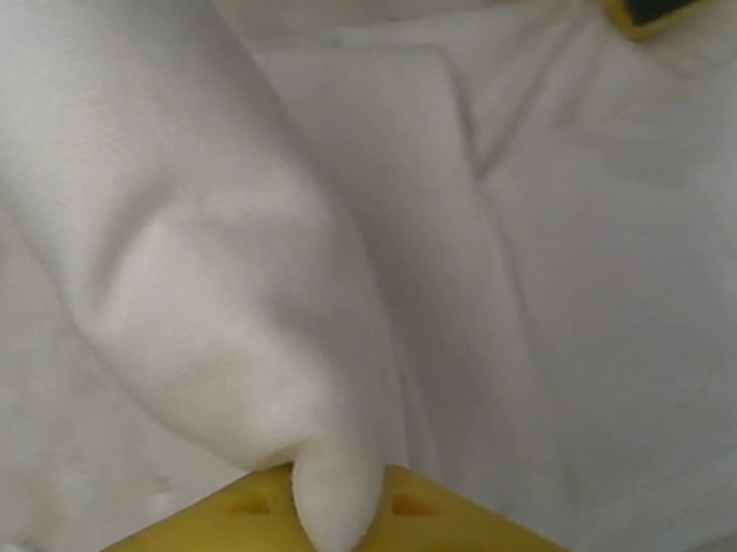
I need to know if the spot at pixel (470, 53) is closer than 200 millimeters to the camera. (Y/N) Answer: N.
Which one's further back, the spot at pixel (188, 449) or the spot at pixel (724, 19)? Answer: spot at pixel (724, 19)
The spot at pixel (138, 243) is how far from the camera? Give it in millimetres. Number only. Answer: 79
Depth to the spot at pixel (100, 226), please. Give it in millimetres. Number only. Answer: 78
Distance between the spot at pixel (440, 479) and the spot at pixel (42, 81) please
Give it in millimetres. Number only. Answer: 201
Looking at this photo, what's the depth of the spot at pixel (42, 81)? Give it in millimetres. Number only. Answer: 77
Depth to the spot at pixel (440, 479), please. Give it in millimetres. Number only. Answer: 248
